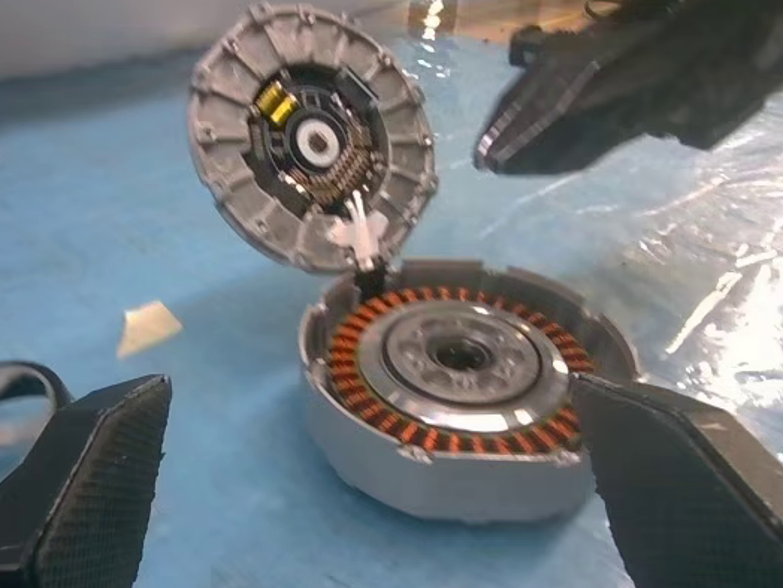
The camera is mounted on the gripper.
How wide is the lid near column 311, row 138 where the fingers would close on it?
(1) 8.5 cm
(2) 35.2 cm
(3) 4.2 cm
(4) 17.3 cm

1

